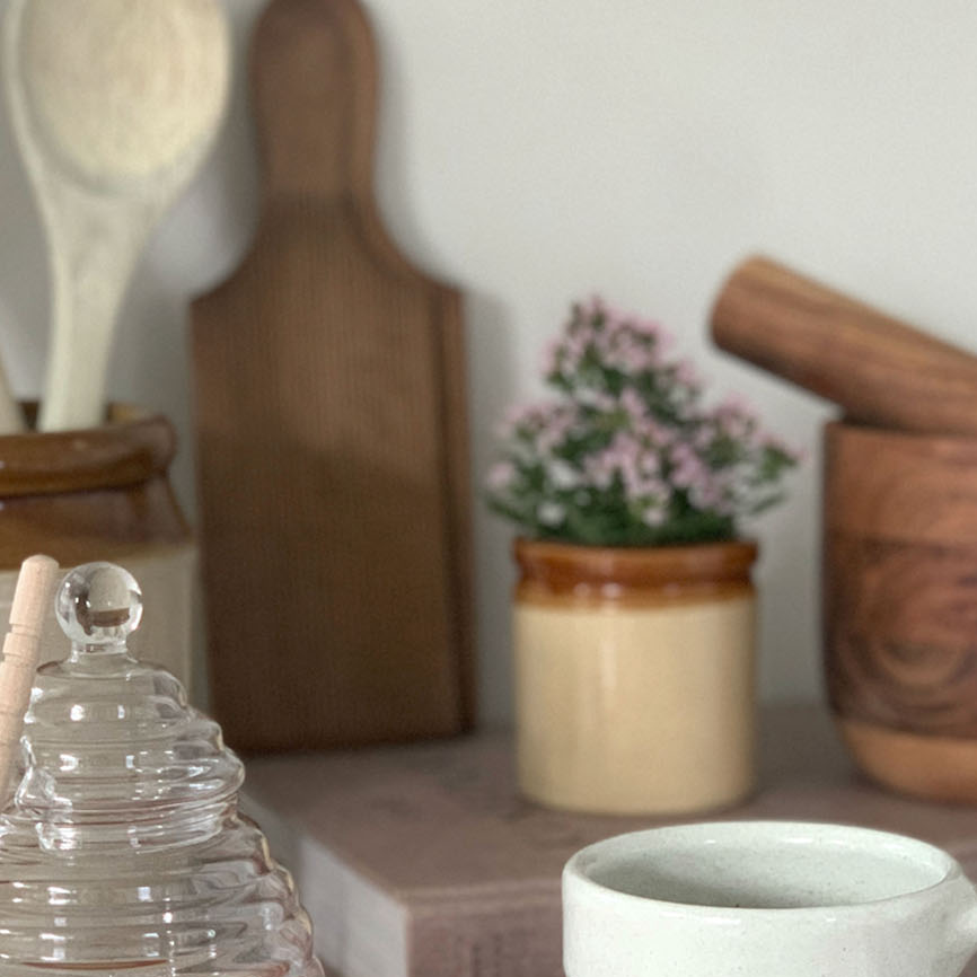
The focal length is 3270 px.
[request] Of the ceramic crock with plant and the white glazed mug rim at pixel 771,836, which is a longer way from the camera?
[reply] the ceramic crock with plant
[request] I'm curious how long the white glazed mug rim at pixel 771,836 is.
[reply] approximately 9.1 cm
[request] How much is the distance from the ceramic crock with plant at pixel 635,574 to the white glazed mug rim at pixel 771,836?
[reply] approximately 19.0 cm
